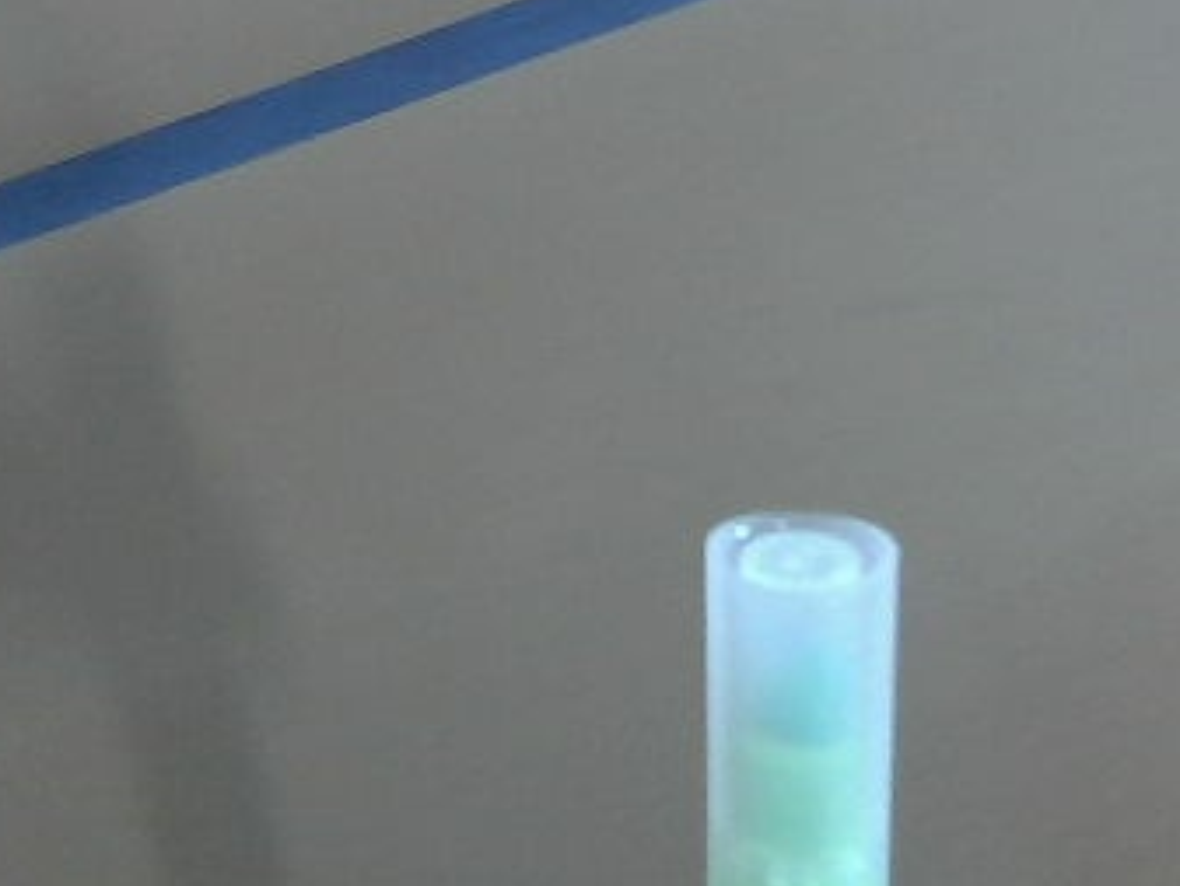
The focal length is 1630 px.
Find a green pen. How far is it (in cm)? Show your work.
Location: (800, 586)
Opposite edges: (709, 787), (891, 787)
Size in the image = 891 − 709 = 182 px
Real size ≈ 1.5 cm
Distance = focal length × real size / size in the image = 1630 × 1.5 / 182 = 13.4 cm
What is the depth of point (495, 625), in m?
0.251
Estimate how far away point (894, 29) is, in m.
0.256
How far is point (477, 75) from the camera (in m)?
0.250
